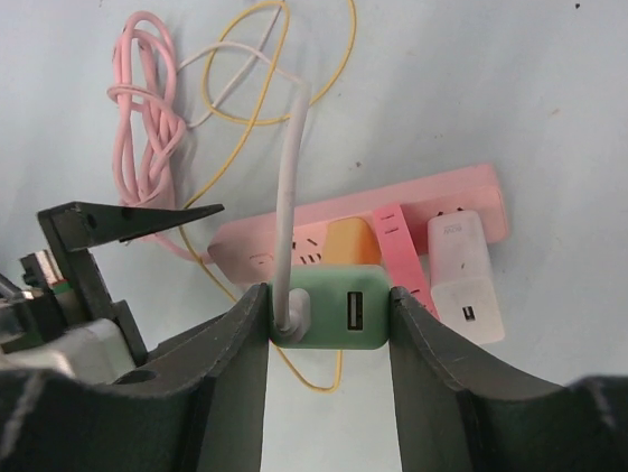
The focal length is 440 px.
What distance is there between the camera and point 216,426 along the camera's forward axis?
78 millimetres

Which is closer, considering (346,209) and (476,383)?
(476,383)

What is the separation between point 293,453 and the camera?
0.325 metres

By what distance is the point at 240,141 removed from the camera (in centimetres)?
36.8

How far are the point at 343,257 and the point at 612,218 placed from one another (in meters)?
0.165

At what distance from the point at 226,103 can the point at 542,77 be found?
0.245 metres

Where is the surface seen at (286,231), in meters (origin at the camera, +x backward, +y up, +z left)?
(-0.129, 0.002, 0.008)

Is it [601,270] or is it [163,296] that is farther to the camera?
[163,296]

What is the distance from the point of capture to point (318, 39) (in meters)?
0.347

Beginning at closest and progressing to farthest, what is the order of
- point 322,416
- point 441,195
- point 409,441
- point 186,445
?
1. point 186,445
2. point 409,441
3. point 441,195
4. point 322,416

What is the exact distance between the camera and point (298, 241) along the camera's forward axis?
0.294 m

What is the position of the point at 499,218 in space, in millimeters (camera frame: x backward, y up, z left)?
(-249, 11, -108)

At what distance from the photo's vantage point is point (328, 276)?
0.142 meters

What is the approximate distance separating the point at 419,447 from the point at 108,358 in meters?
0.113

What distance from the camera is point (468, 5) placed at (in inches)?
11.81

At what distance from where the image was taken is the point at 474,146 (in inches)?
11.43

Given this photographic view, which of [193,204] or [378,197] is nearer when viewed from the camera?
[378,197]

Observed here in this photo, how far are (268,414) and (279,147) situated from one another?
0.688ft

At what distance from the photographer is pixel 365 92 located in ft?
1.071

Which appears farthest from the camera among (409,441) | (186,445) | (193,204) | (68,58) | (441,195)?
(68,58)

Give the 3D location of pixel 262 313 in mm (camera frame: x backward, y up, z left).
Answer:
(-125, -22, 15)

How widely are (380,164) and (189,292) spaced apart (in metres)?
0.194
